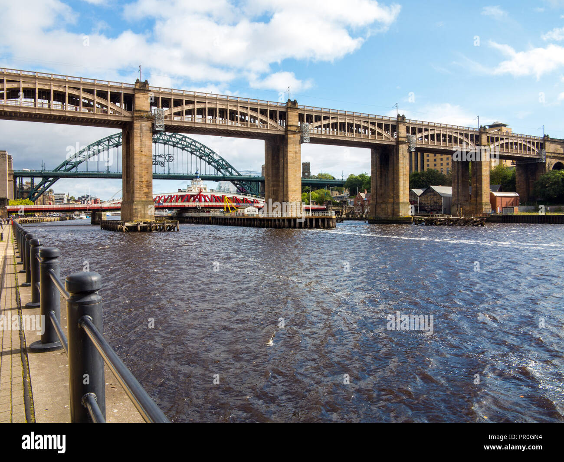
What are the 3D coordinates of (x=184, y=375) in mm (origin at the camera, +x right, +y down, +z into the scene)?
(-1855, 2751, 7527)

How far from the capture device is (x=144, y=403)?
6.89 ft

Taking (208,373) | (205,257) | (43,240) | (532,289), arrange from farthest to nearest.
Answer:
(43,240), (205,257), (532,289), (208,373)

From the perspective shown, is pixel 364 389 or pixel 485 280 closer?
pixel 364 389

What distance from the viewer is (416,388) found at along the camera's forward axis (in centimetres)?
713

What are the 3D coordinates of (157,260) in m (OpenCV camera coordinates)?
(-7.95, 1.88, 25.20)

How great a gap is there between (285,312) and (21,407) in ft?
27.4

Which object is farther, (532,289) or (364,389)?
(532,289)

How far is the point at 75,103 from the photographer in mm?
63719

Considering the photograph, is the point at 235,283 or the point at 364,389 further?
the point at 235,283

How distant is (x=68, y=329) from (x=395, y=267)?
66.9 feet

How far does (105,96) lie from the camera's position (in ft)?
210

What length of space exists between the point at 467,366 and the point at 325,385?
315 centimetres

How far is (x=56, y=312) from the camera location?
598 cm

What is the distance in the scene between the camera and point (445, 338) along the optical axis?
9781mm

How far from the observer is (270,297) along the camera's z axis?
14.2 m

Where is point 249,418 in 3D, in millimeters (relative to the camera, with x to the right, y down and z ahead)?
(-498, 2888, 6090)

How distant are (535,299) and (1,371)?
50.7ft

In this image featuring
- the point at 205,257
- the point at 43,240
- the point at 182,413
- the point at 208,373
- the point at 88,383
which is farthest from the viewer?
the point at 43,240

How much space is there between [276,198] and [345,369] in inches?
2714

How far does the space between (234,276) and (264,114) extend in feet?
198

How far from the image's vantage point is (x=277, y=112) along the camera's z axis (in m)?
73.8
